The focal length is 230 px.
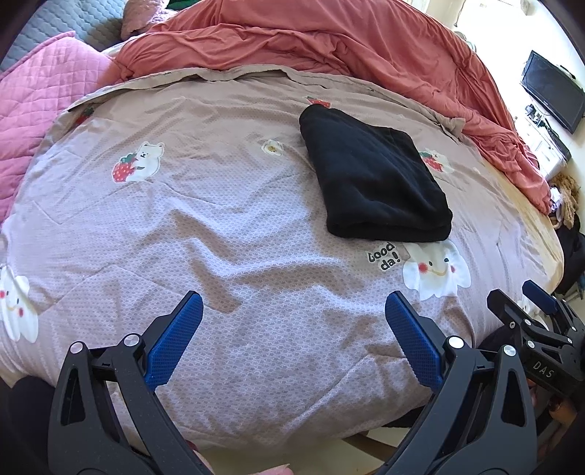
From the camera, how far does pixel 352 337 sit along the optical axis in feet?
0.611

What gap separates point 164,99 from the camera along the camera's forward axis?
1.226 ft

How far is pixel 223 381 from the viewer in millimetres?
149

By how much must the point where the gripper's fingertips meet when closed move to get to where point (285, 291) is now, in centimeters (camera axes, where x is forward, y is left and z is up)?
(7.2, 0.6, -1.8)

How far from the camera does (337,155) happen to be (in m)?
0.265

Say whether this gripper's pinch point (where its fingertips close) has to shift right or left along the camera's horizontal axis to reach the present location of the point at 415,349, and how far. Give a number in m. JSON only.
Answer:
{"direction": "right", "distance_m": 0.052}

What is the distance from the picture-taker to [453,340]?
63 mm

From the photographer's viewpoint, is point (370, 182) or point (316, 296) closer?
point (316, 296)

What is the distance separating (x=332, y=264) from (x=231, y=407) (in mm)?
165

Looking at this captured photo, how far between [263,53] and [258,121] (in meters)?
0.325

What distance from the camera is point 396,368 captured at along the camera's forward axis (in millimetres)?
176

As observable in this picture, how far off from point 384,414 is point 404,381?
0.040m

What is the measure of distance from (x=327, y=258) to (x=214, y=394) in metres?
0.169

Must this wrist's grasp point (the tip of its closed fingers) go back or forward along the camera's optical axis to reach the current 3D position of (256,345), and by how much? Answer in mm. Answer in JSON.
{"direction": "forward", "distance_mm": 40}

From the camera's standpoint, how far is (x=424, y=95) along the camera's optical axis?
0.543m

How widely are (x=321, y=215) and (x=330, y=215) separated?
0.028 metres

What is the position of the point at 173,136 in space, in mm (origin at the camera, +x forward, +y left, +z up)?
(314, 198, 162)

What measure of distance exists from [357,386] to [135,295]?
0.721 feet

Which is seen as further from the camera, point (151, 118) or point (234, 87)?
point (234, 87)

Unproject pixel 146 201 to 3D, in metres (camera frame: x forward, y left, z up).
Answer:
(0.235, 0.180, 0.039)

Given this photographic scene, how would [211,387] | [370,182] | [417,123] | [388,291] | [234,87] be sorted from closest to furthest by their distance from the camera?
[211,387]
[388,291]
[370,182]
[234,87]
[417,123]

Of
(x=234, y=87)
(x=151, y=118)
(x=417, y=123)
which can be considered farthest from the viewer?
(x=417, y=123)

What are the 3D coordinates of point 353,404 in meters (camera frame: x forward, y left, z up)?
(0.154, -0.054, -0.153)

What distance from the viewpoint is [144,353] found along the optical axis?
0.194ft

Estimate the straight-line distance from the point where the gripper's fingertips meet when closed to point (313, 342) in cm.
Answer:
7.9

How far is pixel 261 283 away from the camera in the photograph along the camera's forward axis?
20.0 cm

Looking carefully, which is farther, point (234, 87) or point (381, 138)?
point (234, 87)
